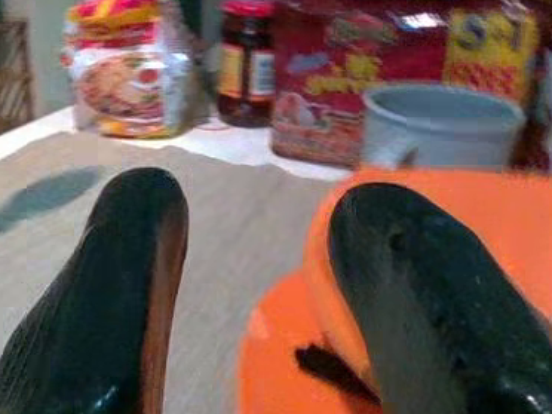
- For the log: distance between the spot at <25, 275> and the spot at <129, 159> (millimetres)? Digits only.
= 161
- Compute the depth of the spot at <25, 275> in camera coordinates. Report lengths in millimetres. Digits only.
= 296
- Compute the depth of the spot at <266, 255> in camera coordinates. Report lengths in millimetres. Digits only.
= 330
- Depth reading at the spot at <349, 89> (millimetres)? Digits only.
= 424
- Can you tell if the spot at <129, 159> is closer to the camera than the spot at <152, 266>?
= no
